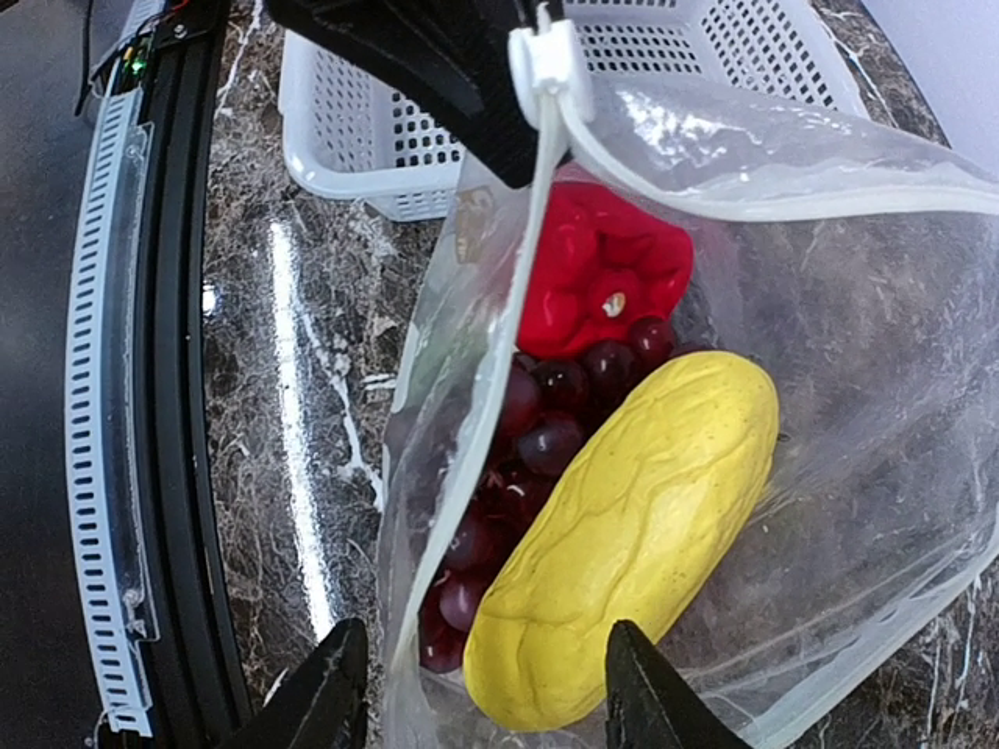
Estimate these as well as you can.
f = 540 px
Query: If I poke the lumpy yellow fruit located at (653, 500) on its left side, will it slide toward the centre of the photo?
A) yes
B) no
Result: B
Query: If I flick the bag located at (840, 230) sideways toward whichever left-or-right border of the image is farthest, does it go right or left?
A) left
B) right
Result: A
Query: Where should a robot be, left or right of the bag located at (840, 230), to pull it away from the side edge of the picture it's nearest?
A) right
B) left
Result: B
